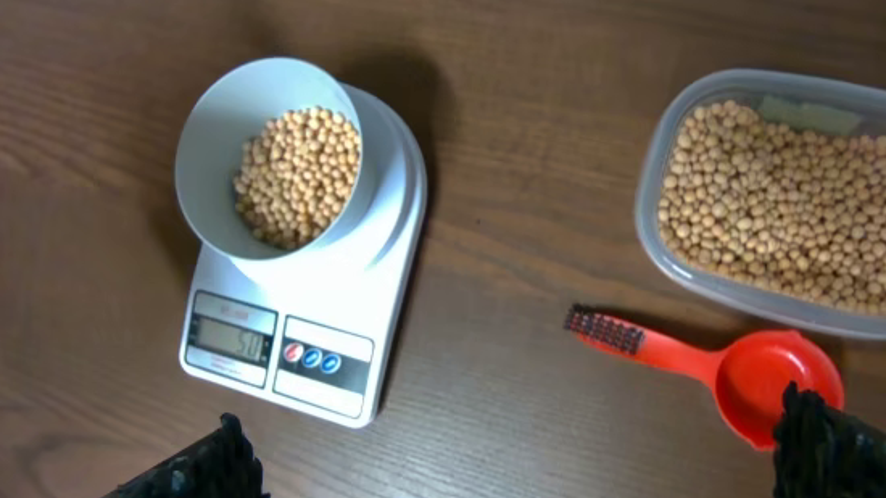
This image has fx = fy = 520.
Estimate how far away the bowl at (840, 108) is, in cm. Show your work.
Actual size ≈ 12.2 cm
Opposite edges: (793, 324), (846, 82)
Size in pixels = √((846 − 793)² + (324 − 82)²) = 248 px
Distance from the camera = focal length × actual size / size in pixels = 520 × 12.2 / 248 = 25.6 cm
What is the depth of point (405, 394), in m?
0.356
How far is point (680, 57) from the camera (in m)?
0.343
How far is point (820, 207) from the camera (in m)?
0.278
